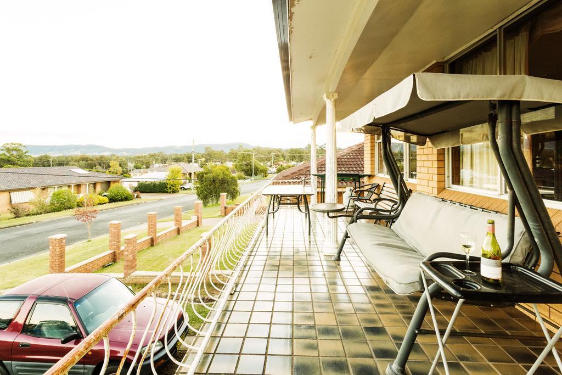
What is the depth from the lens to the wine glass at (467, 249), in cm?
137.7
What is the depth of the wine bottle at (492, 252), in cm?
125.5
